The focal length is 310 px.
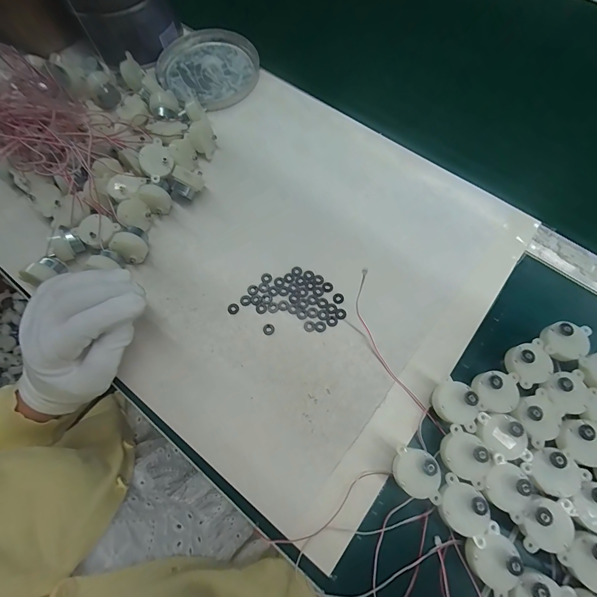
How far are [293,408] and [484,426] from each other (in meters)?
0.151

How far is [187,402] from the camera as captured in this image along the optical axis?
0.890 feet

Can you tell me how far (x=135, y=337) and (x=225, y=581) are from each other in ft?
0.733

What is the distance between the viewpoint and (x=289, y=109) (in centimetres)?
37.6

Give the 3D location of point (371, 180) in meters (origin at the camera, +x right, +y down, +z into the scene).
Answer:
(0.083, -0.136, 0.354)

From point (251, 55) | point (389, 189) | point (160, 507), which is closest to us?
point (160, 507)

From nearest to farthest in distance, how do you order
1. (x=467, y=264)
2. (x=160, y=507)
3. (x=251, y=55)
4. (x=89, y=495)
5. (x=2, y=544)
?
(x=2, y=544)
(x=89, y=495)
(x=160, y=507)
(x=467, y=264)
(x=251, y=55)

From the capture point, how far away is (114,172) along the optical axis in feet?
1.043

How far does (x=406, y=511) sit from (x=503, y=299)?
0.209 metres

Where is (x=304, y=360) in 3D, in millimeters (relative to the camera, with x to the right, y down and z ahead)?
(6, 56, 281)

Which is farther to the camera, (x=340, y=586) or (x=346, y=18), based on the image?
(x=346, y=18)

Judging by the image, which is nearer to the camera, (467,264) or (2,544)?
(2,544)

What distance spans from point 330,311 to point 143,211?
21.6 cm

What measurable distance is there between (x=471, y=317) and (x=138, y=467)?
34.4 centimetres

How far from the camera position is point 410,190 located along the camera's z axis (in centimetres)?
34.3

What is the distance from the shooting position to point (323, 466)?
252 millimetres

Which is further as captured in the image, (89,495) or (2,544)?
(89,495)

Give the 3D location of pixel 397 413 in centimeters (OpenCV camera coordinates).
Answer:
(8.5, 9.9, 26.4)

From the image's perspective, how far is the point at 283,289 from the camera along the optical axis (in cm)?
30.5

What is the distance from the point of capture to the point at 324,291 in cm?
30.4

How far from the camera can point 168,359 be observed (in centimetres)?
28.1

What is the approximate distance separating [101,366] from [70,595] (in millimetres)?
136

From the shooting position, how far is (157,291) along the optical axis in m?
0.303
